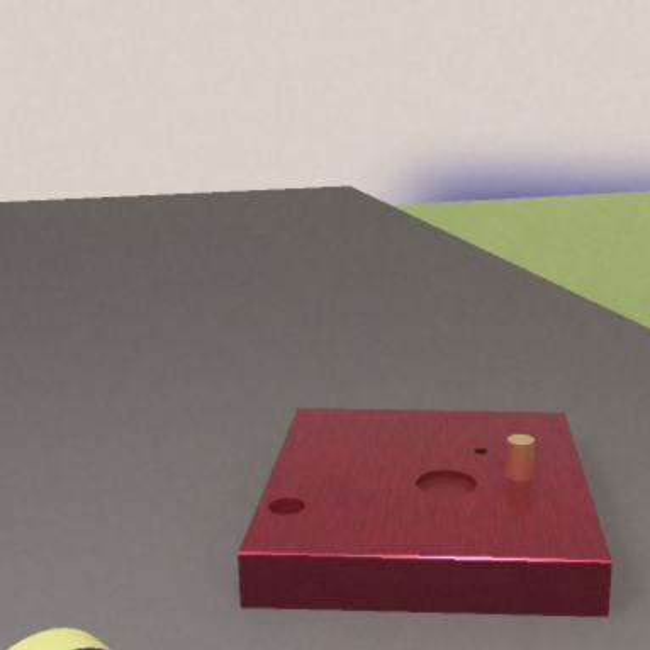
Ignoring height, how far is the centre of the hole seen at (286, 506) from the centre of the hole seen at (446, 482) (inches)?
3
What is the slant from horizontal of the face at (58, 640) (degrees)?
13
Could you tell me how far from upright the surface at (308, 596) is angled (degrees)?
0
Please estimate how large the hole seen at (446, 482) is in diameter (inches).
1
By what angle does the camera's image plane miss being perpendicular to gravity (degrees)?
74
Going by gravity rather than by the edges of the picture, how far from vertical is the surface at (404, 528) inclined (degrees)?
90
